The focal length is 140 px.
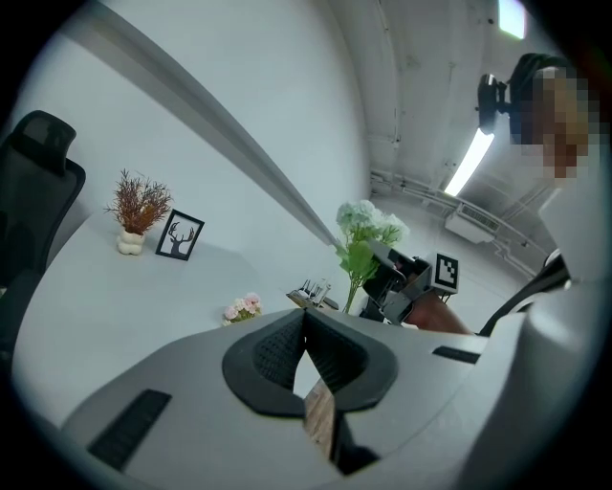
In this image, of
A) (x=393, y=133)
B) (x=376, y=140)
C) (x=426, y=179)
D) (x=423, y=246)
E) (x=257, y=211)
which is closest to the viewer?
(x=257, y=211)

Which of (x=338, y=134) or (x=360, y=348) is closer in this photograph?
(x=360, y=348)

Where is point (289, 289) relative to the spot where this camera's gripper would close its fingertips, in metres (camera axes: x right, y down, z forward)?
(-0.240, 0.704, 2.098)

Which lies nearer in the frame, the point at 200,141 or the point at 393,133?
the point at 200,141

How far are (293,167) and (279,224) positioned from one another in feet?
1.914

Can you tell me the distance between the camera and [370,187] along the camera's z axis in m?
2.996

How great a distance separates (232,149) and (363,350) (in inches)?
42.95

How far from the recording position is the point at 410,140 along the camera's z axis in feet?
5.363

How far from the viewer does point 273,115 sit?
0.729 meters

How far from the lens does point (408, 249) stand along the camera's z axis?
2.657 metres

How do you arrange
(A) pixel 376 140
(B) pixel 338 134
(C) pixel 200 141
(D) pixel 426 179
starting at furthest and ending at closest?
(D) pixel 426 179 > (A) pixel 376 140 > (B) pixel 338 134 > (C) pixel 200 141

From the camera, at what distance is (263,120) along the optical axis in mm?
699

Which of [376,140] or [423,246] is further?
[423,246]

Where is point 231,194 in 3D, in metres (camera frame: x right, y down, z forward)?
(-0.503, -0.328, 0.922)

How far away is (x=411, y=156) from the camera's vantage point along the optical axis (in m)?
1.886

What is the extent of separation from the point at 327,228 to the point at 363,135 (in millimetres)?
1532

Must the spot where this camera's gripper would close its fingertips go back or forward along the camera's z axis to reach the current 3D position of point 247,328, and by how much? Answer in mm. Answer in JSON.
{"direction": "back", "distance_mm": 35}

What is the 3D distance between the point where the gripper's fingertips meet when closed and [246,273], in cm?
84.7

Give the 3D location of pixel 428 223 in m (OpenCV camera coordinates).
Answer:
(2.770, -0.404, 2.603)

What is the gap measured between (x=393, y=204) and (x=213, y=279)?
3685 millimetres

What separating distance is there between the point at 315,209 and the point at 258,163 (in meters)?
0.778

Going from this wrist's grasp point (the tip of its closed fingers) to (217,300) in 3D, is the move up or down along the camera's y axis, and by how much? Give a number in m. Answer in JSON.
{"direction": "down", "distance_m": 0.159}

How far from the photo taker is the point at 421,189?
229.4 centimetres

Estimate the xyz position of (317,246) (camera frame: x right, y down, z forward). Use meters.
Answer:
(0.233, 0.080, 2.391)

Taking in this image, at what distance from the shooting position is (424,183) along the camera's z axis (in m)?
2.066

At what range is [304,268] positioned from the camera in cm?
232.8

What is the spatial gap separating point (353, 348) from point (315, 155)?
140.9 cm
